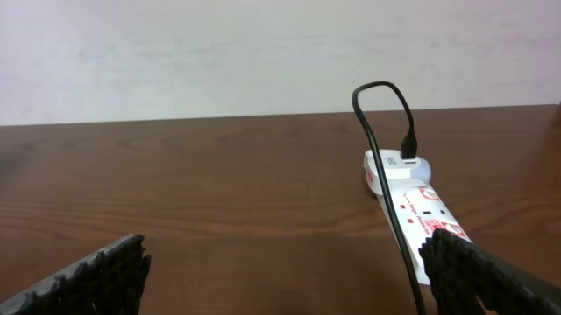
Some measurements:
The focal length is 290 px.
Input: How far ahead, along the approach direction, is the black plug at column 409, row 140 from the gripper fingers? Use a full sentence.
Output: Measured along the approach axis, the fingertips are short of the black plug at column 409, row 140 by 23.7 cm.
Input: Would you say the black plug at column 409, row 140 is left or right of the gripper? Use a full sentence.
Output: With respect to the fingers, the black plug at column 409, row 140 is located on the right.
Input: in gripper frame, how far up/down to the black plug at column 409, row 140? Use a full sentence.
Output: The gripper's vertical error to the black plug at column 409, row 140, expressed in its own frame, is 4.9 cm down.
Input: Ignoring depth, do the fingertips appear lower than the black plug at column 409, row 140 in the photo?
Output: Yes.
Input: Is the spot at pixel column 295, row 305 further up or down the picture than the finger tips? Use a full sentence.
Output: The spot at pixel column 295, row 305 is further down in the picture.
